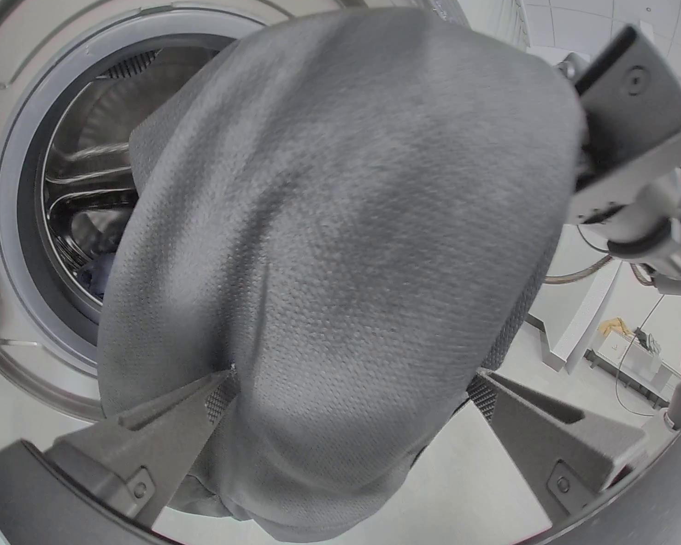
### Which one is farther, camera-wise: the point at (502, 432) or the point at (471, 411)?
That's the point at (471, 411).

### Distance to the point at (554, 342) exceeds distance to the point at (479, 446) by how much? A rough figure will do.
That's about 0.72 metres.

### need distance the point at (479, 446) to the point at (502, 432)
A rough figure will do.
About 0.81 metres.

